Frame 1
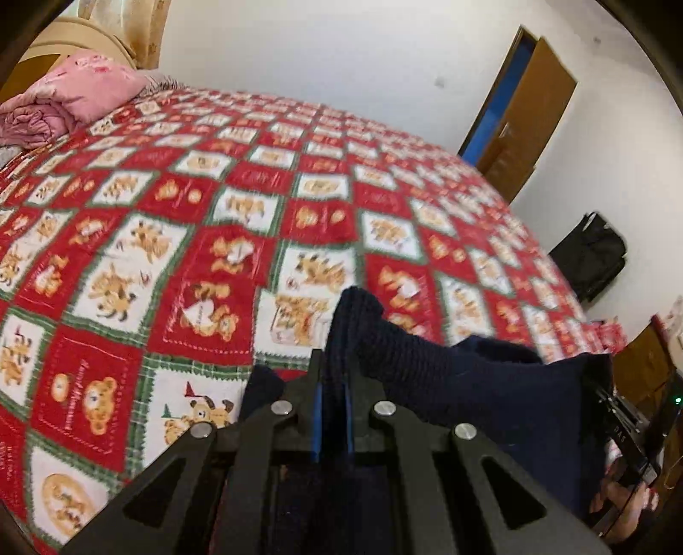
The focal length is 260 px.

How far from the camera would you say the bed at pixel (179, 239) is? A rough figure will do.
22 centimetres.
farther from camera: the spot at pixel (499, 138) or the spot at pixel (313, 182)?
The spot at pixel (499, 138).
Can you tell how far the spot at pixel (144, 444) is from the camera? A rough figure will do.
10 centimetres.
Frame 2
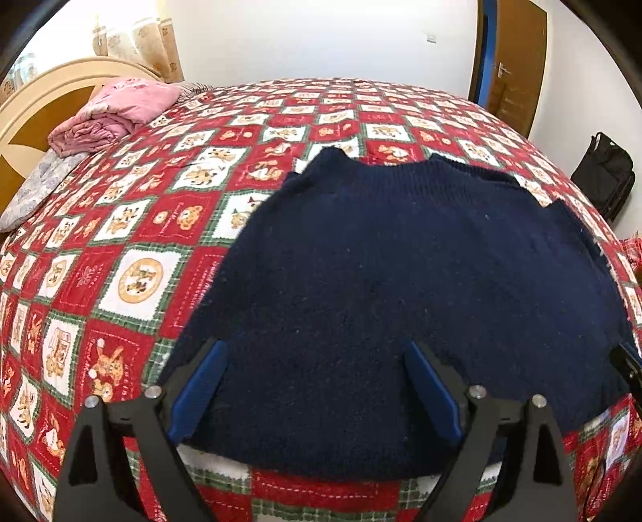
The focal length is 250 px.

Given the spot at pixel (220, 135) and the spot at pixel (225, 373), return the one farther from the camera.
The spot at pixel (220, 135).
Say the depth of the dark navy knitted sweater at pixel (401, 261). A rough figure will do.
14 centimetres.
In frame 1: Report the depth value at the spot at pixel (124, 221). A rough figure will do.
21 centimetres.
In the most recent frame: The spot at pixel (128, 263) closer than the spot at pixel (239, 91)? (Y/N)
Y.
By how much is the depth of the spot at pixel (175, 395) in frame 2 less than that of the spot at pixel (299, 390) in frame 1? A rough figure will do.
2 centimetres.
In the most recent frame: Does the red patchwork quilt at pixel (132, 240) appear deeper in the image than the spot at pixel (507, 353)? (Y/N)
Y.
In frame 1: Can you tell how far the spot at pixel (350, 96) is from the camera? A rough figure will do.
147 centimetres.
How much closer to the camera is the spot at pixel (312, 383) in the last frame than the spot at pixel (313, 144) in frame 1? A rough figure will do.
40 centimetres.
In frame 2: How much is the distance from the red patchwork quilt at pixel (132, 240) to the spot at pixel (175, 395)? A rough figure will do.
22 centimetres.
